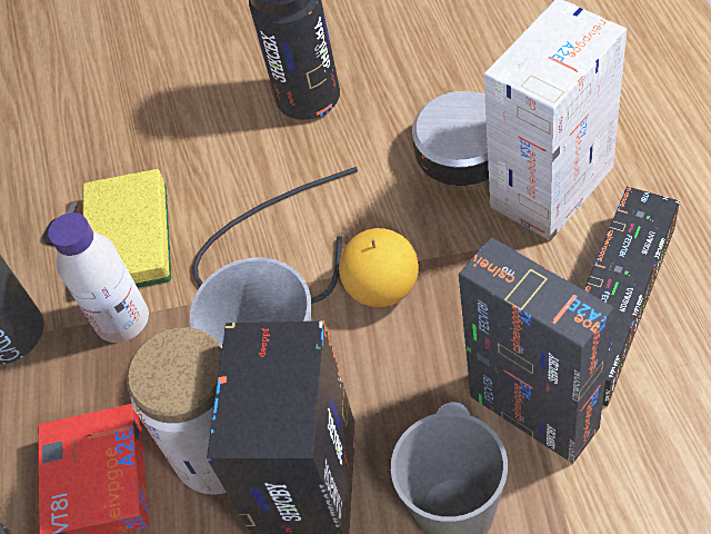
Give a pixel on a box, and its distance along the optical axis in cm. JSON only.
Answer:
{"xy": [631, 268], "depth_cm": 84.0}

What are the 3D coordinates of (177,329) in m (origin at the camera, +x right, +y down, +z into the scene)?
(-0.121, 0.042, 0.752)

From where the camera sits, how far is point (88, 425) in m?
0.844

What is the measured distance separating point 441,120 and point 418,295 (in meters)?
0.160

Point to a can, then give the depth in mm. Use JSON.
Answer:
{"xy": [452, 139], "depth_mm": 940}

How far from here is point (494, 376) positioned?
78.2 cm

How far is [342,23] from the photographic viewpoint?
1.084 m

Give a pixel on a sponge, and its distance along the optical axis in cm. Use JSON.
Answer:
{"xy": [133, 221], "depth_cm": 94.9}

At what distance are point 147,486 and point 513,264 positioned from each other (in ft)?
1.104

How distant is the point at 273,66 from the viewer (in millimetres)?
964

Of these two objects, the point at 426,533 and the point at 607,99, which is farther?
the point at 607,99

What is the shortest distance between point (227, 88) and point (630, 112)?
37.6 cm

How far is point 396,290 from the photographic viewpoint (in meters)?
0.862

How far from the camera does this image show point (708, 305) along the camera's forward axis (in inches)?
33.86

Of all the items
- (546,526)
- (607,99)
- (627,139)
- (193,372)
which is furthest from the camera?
(627,139)

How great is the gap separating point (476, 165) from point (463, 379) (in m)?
0.189

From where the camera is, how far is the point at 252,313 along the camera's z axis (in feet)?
2.894

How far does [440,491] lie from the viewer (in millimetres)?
800

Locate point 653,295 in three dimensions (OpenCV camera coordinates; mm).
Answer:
(236, 22, 871)

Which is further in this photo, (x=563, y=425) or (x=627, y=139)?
(x=627, y=139)
